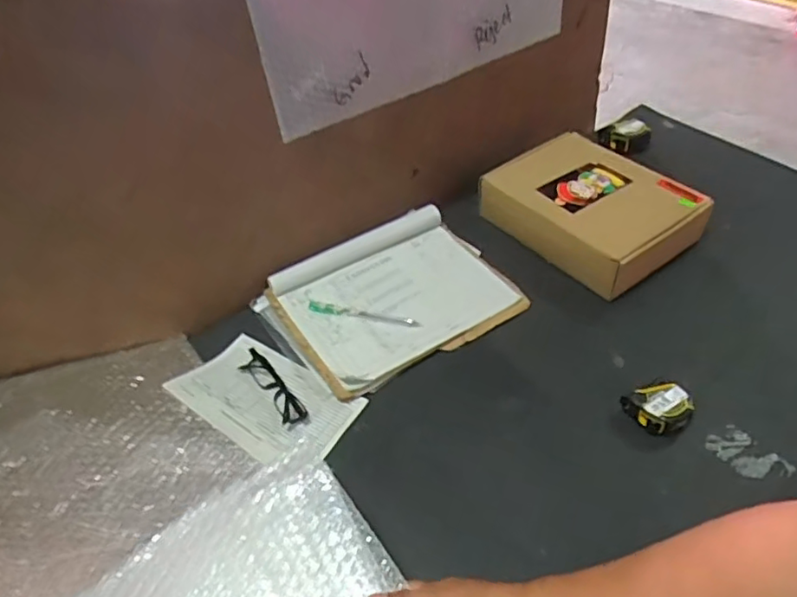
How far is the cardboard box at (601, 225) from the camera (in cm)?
89.9
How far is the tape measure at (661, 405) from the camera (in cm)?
67.8
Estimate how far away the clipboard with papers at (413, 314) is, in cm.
83.5
